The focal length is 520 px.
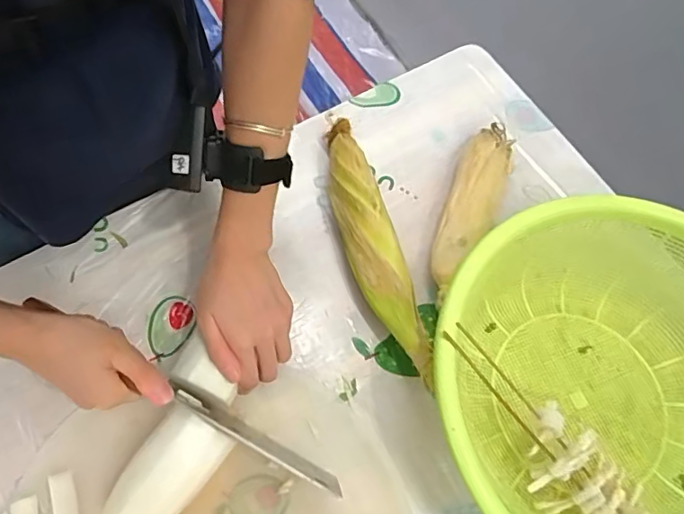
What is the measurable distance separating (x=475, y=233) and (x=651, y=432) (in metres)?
0.250

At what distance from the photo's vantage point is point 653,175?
4.358ft

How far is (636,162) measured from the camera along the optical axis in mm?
1328

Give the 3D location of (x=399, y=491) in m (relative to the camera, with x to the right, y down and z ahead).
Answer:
(0.048, 0.207, 0.473)

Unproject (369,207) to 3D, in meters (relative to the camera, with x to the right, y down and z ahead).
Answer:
(0.025, -0.049, 0.518)

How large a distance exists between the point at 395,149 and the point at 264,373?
0.984ft

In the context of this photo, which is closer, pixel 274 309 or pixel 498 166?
pixel 274 309

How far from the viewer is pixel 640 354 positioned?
556mm

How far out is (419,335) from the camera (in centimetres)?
48.8

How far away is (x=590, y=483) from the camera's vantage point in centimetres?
45.3

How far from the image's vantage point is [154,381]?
1.244 feet

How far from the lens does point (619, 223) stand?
20.70 inches

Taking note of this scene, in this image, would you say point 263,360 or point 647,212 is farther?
point 647,212

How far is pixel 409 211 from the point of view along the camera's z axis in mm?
578

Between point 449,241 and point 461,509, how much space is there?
0.240 metres

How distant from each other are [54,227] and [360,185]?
0.950 ft

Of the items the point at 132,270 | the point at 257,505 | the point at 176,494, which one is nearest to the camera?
the point at 176,494

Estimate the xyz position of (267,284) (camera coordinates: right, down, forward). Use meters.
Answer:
(-0.066, 0.024, 0.439)

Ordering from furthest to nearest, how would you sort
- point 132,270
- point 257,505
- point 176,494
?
point 132,270 > point 257,505 > point 176,494

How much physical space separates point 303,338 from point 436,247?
0.162 metres

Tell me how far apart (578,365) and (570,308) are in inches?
2.24

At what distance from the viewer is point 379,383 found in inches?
19.89
